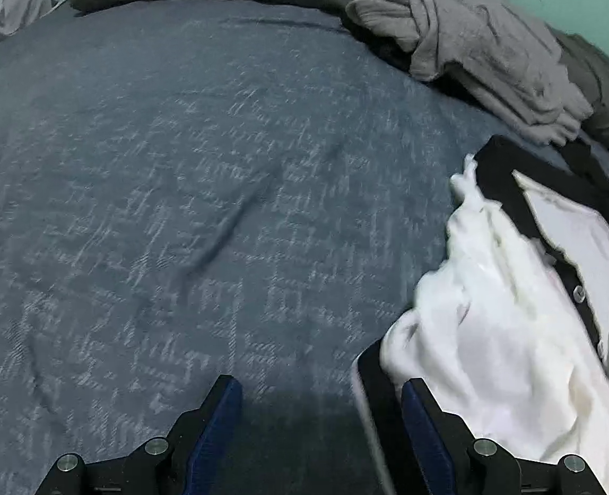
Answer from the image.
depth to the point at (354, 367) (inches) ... 5
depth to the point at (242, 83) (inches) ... 10
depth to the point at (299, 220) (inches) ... 7
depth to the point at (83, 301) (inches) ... 5
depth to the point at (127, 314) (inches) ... 5
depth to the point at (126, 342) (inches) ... 5
